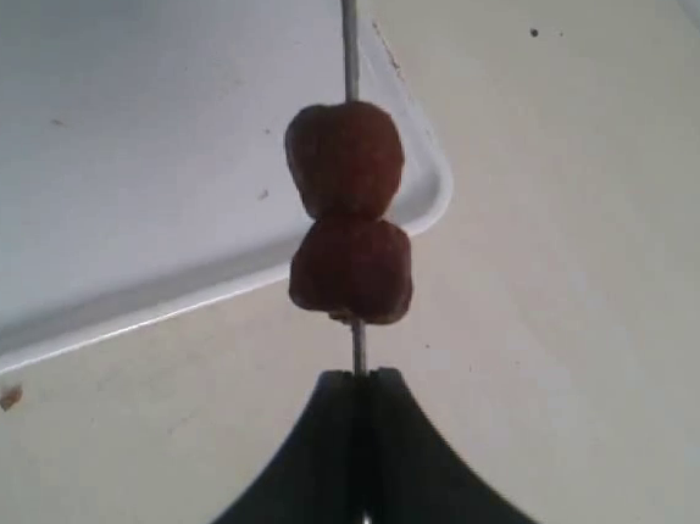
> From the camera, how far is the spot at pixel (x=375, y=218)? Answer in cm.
10.3 centimetres
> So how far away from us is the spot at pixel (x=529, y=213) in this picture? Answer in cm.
29.2 centimetres
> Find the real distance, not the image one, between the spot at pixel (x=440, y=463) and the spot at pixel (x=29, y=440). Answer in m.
0.190 metres
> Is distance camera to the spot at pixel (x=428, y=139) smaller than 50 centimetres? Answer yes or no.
Yes
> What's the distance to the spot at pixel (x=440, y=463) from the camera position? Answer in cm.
8.3 centimetres
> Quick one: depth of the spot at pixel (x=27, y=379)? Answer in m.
0.226 metres
